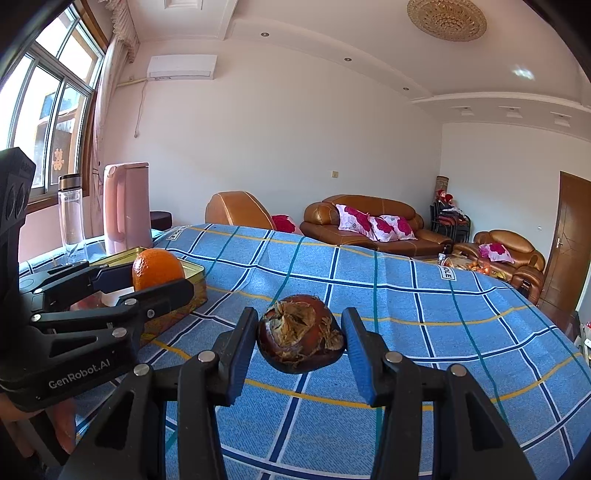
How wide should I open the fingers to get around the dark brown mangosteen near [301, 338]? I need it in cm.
4.0
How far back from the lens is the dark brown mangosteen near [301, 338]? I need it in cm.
9.8
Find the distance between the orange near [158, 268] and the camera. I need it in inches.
5.0
